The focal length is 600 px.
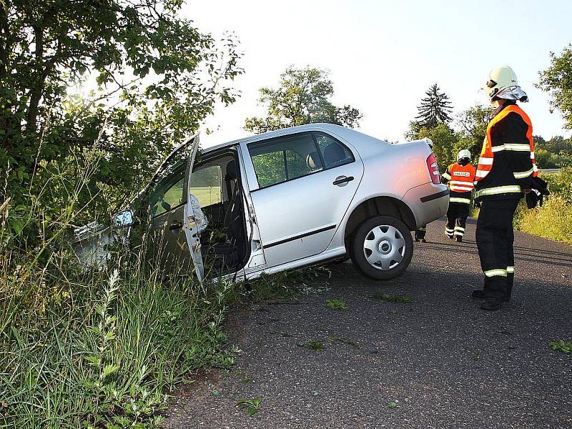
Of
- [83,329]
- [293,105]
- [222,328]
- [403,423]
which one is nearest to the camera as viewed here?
[403,423]

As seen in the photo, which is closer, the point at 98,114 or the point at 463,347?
the point at 463,347

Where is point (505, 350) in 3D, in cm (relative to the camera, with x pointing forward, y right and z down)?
(485, 179, 111)

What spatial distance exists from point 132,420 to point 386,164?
450 centimetres

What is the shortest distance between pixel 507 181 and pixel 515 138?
462 mm

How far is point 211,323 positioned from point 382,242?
9.49ft

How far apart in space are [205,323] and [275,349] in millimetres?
747

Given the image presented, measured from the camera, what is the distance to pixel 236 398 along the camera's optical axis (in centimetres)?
388

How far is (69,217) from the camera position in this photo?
15.3 ft

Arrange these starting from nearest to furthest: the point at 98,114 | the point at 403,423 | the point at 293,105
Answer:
the point at 403,423 → the point at 98,114 → the point at 293,105

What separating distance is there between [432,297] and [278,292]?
5.79 ft

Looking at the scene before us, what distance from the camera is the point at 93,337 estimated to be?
3990 mm

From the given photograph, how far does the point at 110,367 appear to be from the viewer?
137 inches

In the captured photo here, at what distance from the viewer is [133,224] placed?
19.4 ft

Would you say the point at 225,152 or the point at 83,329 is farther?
the point at 225,152

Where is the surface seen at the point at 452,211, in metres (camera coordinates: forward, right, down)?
(12.97, 3.62, -0.07)

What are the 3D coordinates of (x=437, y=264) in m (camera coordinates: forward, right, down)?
(9.32, 2.38, 0.79)

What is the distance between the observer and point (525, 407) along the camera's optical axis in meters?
3.73

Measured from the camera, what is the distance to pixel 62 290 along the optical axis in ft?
14.9

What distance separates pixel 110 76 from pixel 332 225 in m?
3.03

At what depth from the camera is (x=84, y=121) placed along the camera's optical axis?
636cm

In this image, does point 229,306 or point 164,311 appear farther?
point 229,306

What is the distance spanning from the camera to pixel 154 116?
7582mm
